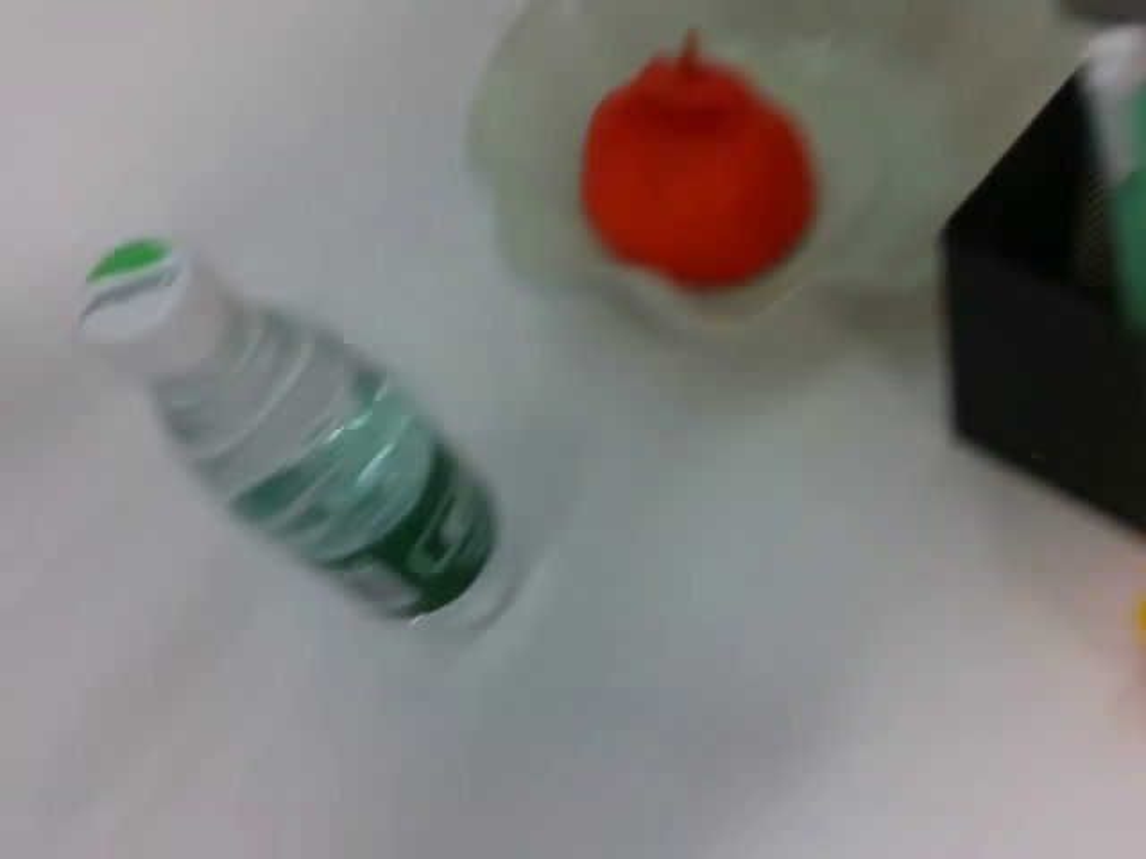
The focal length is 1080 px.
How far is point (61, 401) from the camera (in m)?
0.494
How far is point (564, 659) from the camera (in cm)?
36.1
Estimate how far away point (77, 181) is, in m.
0.571
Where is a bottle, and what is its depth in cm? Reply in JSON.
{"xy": [292, 425], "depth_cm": 28.0}
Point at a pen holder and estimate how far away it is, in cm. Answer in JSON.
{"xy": [1048, 371], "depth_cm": 28.2}
